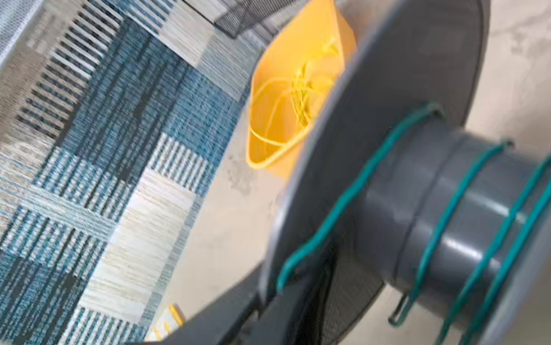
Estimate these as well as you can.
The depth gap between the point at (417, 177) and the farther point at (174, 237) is 61 cm.
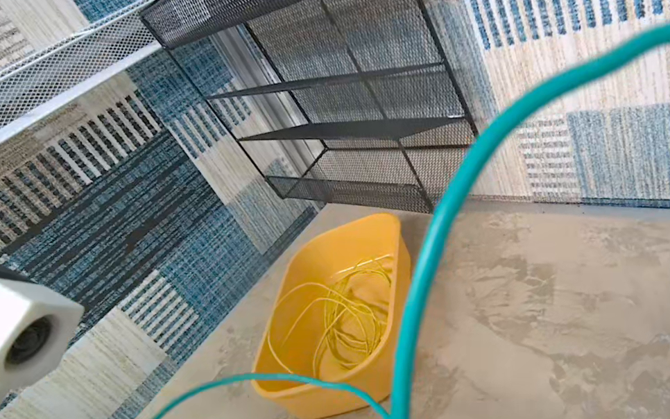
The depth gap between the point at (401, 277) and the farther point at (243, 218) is 34 cm.
